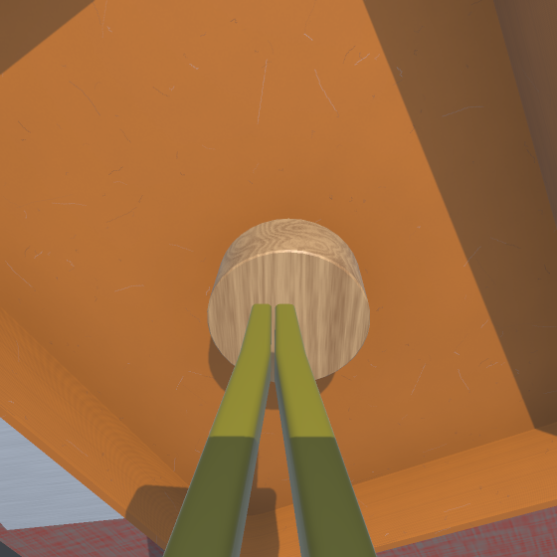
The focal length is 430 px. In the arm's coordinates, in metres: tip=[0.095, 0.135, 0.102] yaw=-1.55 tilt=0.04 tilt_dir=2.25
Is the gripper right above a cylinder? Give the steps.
Cylinder: pixel (297, 278)
Going straight down, the gripper lands at: (276, 279)
Offset right in the picture ≈ 0.008 m
Offset up in the picture ≈ 0.000 m
Picture right, in the arm's axes = (cos(yaw), sin(yaw)) = (cos(-1.55), sin(-1.55)) = (0.021, -1.000)
Picture up, in the arm's axes = (-sin(yaw), cos(yaw)) = (1.000, 0.021)
Move = offset right × picture right + offset up × picture up = 0.008 × (0.021, -1.000) + 0.000 × (1.000, 0.021) = (0.000, -0.008) m
New position = tip + move = (0.095, 0.135) + (0.000, -0.008) = (0.095, 0.127) m
Distance to move = √(0.000² + (-0.008)²) = 0.008 m
Lined up (within 0.02 m)? 0.008 < 0.02, so yes
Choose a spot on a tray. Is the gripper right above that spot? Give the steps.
Tray: pixel (242, 147)
Going straight down, the gripper lands at: (276, 279)
Offset right in the picture ≈ -0.013 m
Offset up in the picture ≈ 0.036 m
Picture right, in the arm's axes = (cos(yaw), sin(yaw)) = (cos(-1.55), sin(-1.55)) = (0.021, -1.000)
Picture up, in the arm's axes = (-sin(yaw), cos(yaw)) = (1.000, 0.021)
Move = offset right × picture right + offset up × picture up = -0.013 × (0.021, -1.000) + 0.036 × (1.000, 0.021) = (0.036, 0.014) m
New position = tip + move = (0.095, 0.135) + (0.036, 0.014) = (0.131, 0.149) m
Distance to move = √(0.036² + 0.014²) = 0.039 m
Lined up (within 0.02 m)? 0.039 ≥ 0.02, so no
